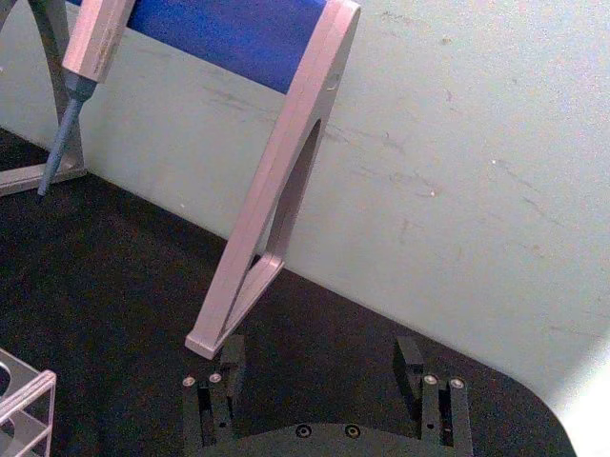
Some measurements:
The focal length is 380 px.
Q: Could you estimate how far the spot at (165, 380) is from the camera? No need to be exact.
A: 27 cm
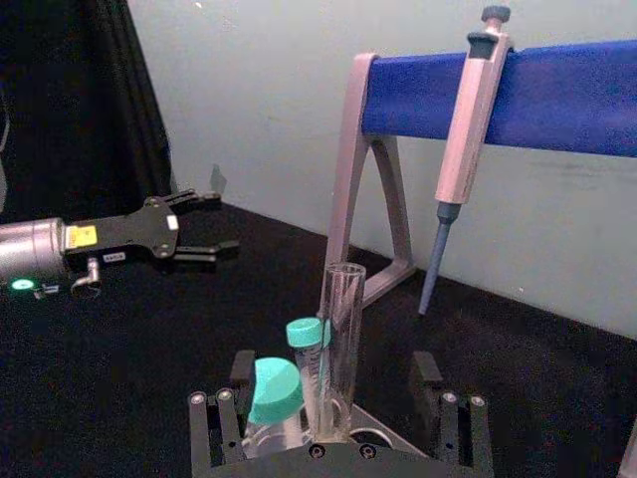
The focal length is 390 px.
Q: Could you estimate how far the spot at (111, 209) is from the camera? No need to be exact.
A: 97 cm
